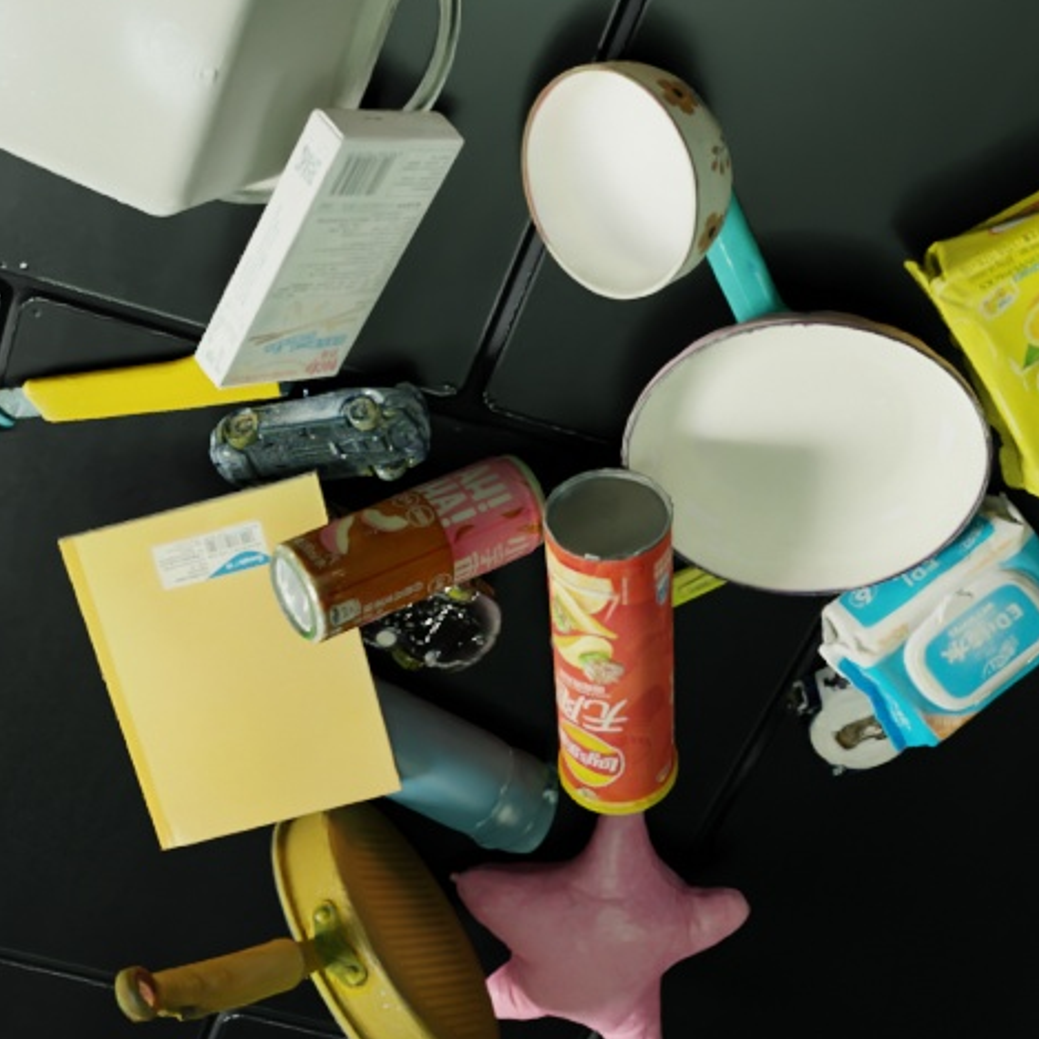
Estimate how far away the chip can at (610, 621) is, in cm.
114.3
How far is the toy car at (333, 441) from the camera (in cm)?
110.0
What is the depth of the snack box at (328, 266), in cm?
101.2
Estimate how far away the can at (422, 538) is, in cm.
109.2
